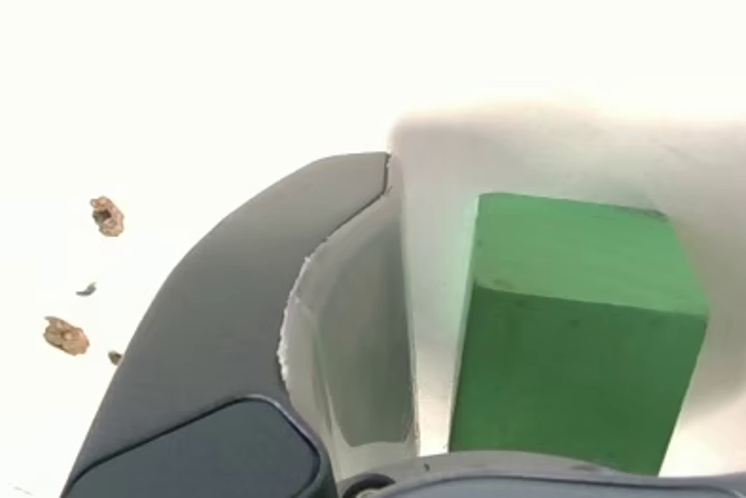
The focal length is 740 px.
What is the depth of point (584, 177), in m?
0.155
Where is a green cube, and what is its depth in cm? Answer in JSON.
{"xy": [576, 336], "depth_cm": 12.7}
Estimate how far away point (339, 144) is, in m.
0.158
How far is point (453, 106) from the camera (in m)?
0.152
